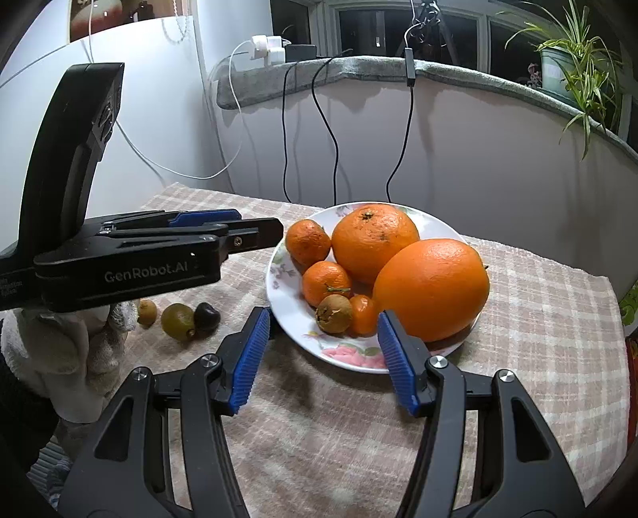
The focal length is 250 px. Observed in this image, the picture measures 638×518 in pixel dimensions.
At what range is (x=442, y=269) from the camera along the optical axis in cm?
12.2

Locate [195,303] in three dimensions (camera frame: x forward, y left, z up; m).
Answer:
(0.215, 0.123, -0.050)

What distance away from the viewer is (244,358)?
0.080 m

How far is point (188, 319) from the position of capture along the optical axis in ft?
0.579

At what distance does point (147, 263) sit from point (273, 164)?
0.500 meters

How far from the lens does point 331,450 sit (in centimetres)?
11.7

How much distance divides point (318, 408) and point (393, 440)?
0.183 ft

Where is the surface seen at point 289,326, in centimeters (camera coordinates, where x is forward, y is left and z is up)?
(15.6, 2.1, -4.9)

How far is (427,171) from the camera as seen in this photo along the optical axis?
0.393m

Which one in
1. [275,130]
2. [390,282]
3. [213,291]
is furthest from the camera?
[275,130]

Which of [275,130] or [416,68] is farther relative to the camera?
[275,130]

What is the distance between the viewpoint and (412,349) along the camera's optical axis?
0.278 feet

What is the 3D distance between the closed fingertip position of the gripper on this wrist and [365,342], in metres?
0.051

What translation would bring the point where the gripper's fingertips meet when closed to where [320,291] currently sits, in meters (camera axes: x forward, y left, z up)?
(0.045, 0.002, 0.008)

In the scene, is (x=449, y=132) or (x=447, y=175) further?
(x=447, y=175)

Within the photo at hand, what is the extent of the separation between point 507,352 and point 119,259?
0.824ft

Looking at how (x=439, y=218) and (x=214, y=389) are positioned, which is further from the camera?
(x=439, y=218)

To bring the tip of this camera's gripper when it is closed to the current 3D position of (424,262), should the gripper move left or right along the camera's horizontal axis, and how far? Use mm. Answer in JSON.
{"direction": "right", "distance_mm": 57}

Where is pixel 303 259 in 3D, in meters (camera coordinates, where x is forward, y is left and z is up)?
(0.191, 0.014, -0.006)

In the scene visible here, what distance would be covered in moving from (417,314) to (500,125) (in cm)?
36.2

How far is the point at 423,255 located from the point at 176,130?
54.3cm

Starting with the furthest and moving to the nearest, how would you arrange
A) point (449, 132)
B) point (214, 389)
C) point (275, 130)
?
point (275, 130)
point (449, 132)
point (214, 389)

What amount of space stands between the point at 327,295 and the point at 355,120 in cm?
34.3

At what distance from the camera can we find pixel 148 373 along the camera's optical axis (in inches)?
2.45

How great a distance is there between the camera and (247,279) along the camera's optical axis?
0.234m

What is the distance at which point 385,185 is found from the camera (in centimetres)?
44.9

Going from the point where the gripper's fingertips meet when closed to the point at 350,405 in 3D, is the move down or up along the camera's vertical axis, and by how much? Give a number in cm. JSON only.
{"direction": "down", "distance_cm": 6.7}
